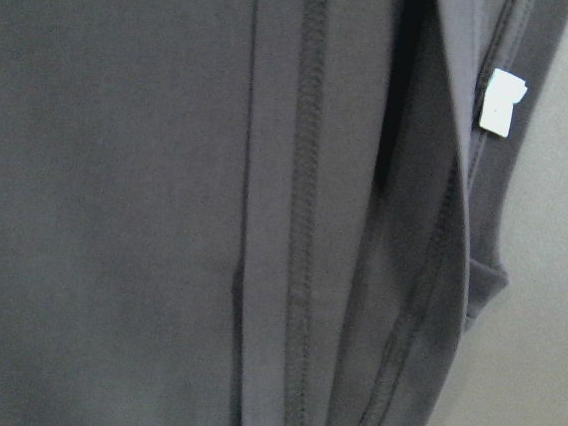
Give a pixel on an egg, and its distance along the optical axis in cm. Egg not found
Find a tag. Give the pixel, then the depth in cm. (x=500, y=103), 14.7cm
